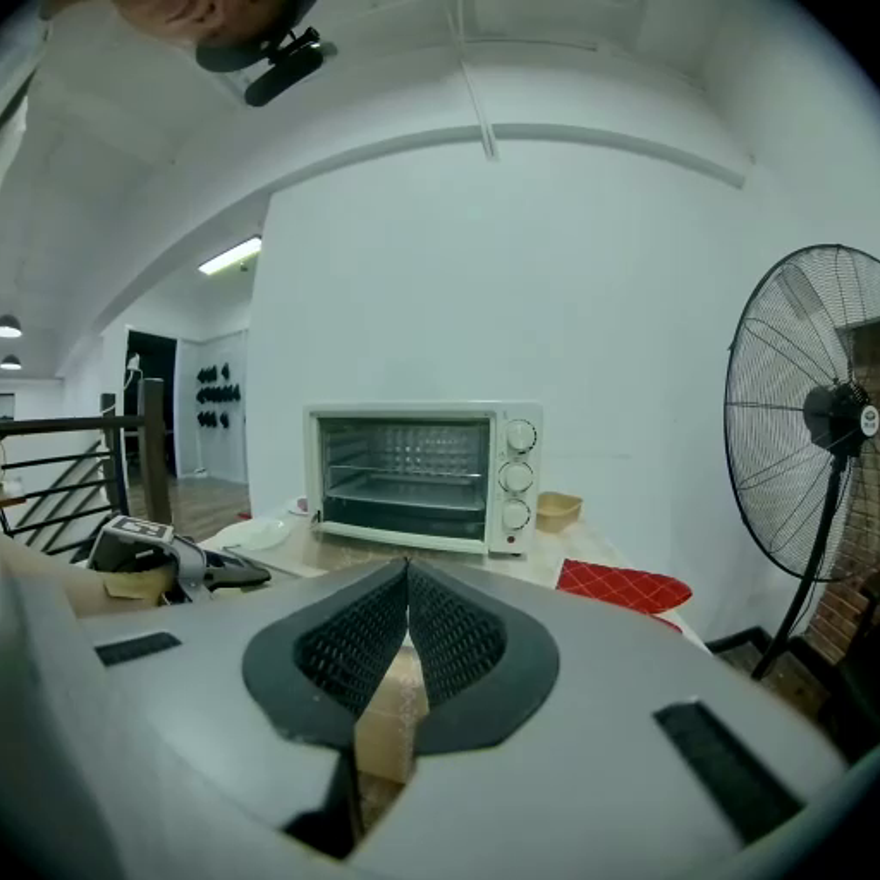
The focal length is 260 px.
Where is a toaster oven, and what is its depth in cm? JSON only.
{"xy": [415, 475], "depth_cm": 65.7}
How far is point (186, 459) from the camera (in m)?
3.459
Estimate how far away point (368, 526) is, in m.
0.468
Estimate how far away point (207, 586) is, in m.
0.188
